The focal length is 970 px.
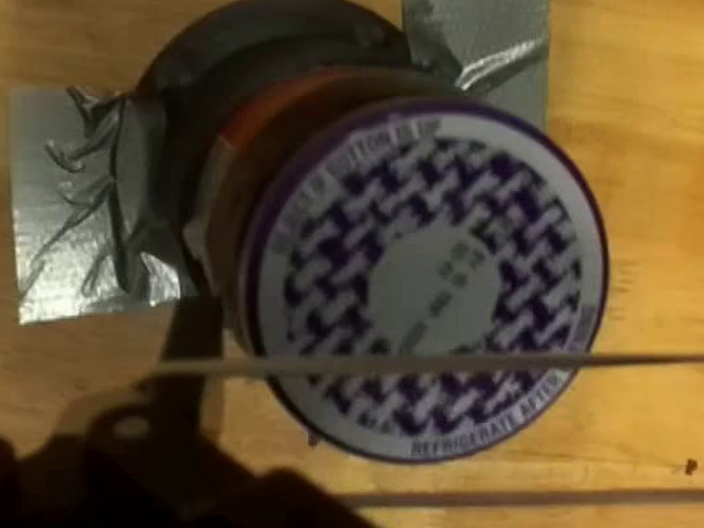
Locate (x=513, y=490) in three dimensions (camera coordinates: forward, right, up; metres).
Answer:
(0.351, 0.057, -0.079)

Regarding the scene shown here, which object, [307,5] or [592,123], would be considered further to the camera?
[592,123]

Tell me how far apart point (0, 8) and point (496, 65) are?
0.151 meters

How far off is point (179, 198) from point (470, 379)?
13.4cm

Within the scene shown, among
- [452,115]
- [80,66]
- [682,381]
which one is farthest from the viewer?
[682,381]

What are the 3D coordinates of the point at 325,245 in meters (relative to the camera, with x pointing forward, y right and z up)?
(0.158, -0.004, 0.003)

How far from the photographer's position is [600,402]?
1.144ft

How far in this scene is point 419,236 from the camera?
162mm

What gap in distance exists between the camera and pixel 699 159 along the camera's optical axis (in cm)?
33.2

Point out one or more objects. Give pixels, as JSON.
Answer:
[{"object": "elastic", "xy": [663, 358]}]

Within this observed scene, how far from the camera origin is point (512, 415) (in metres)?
0.176

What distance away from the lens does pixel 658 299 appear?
343 mm

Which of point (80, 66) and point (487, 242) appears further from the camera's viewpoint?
point (80, 66)

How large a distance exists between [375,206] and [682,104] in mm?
202

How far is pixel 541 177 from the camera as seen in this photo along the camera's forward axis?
165mm

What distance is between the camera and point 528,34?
0.305 meters

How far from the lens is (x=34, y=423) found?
302 millimetres

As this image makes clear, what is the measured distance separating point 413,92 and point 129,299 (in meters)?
0.154
